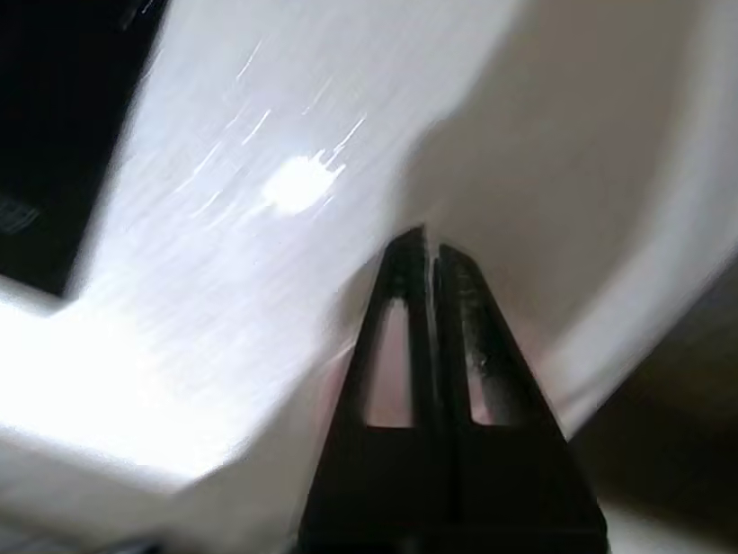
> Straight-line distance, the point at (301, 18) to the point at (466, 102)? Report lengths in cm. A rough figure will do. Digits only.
8
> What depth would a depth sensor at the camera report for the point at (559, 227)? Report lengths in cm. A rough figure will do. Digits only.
30
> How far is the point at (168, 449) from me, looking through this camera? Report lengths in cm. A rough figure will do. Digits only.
35
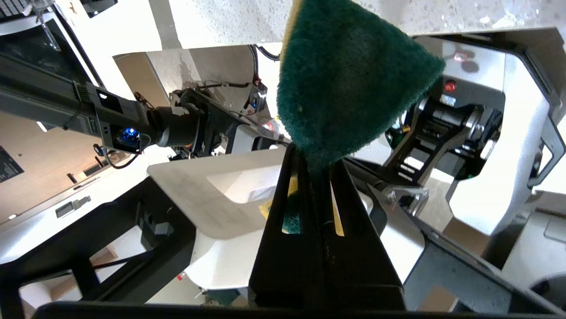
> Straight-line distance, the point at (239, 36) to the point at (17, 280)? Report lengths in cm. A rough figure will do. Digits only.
33
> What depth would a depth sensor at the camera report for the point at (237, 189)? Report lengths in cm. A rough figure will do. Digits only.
37
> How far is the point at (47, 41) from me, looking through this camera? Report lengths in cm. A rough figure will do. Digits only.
106
